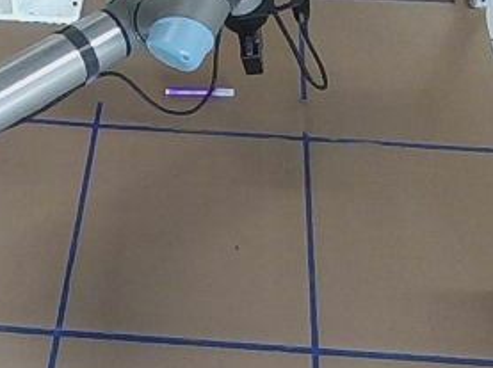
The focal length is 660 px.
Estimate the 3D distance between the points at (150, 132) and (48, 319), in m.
0.396
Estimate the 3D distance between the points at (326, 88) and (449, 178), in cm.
28.8
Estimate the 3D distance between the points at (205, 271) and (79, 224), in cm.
23.2
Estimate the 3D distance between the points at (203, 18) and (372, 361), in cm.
58.2
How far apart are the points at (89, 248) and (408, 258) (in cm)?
53.3
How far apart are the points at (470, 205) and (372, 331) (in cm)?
30.9
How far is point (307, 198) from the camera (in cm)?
116.6
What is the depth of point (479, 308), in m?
1.047
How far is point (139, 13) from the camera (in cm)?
86.9
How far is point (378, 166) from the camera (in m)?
1.202
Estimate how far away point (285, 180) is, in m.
1.186
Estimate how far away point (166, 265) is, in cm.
108.8
